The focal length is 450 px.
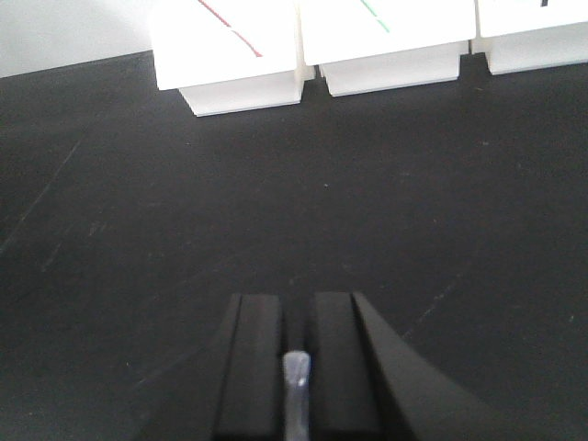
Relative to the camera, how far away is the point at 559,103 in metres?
0.391

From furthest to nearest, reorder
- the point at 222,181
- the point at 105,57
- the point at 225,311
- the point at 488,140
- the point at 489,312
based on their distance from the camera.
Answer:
the point at 105,57
the point at 222,181
the point at 488,140
the point at 225,311
the point at 489,312

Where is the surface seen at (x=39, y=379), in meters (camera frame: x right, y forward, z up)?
(-0.179, 0.320, -0.122)

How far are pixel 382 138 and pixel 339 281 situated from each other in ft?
0.526

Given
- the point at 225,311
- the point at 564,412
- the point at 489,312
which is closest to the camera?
the point at 564,412

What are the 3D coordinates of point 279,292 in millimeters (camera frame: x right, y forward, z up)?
(-11, 323, -62)

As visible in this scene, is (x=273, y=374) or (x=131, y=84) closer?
(x=273, y=374)

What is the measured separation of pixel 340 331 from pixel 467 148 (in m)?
0.325

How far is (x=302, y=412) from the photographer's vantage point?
3.50 inches

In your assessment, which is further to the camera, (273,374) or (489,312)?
(489,312)

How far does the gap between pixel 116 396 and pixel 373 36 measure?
1.170ft

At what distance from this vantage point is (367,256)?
32.6 centimetres

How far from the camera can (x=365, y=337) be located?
0.295 ft

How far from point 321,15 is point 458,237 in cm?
26.0

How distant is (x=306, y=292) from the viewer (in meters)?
0.317

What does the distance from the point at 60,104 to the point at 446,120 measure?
1.724 ft

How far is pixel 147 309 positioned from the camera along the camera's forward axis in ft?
1.120

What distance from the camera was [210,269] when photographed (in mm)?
354

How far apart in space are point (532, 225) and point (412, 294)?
0.318 ft

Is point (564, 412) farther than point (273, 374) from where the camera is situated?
Yes

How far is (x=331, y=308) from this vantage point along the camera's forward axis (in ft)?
0.329

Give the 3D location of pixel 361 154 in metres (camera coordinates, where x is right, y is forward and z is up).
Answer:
(0.060, 0.407, 0.046)

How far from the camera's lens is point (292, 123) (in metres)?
0.468
